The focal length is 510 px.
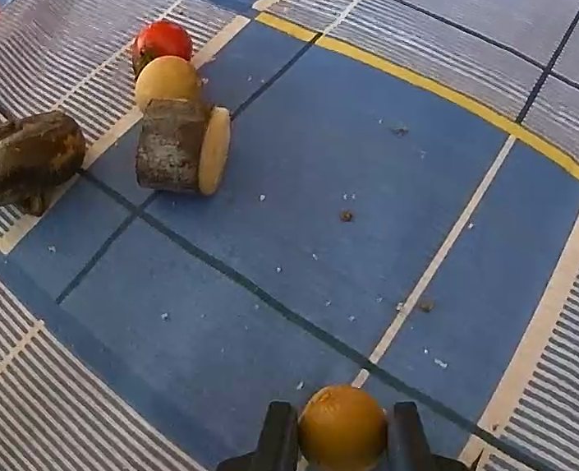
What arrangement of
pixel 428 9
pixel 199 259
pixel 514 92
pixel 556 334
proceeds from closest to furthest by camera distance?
pixel 556 334
pixel 199 259
pixel 514 92
pixel 428 9

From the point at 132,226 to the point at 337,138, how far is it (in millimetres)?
80

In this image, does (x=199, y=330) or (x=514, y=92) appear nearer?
(x=199, y=330)

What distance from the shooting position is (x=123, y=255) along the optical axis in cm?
16.4

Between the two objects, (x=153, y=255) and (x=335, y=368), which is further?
(x=153, y=255)

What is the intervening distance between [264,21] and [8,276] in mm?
154

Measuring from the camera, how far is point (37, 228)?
0.172m

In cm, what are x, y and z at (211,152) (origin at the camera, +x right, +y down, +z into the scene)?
(-2.5, -2.6, 15.7)

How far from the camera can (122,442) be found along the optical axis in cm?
13.2

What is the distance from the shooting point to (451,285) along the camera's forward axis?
0.150 m

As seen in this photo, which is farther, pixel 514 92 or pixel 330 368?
pixel 514 92

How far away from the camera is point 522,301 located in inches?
5.72

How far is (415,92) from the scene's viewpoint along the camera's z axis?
0.630 feet

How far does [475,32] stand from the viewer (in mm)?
210

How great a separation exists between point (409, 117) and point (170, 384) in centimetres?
12.8

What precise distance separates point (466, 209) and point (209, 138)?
88 millimetres

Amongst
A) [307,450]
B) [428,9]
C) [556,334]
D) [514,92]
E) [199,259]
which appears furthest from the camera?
[428,9]

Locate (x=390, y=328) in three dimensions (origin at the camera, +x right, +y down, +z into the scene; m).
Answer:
(0.030, 0.027, 0.145)

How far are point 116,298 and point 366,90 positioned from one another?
0.122 metres

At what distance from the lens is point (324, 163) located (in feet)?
0.583

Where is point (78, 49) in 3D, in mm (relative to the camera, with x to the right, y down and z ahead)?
(-106, -93, 224)

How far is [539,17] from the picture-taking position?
0.217m

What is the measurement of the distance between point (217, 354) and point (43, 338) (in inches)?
2.36
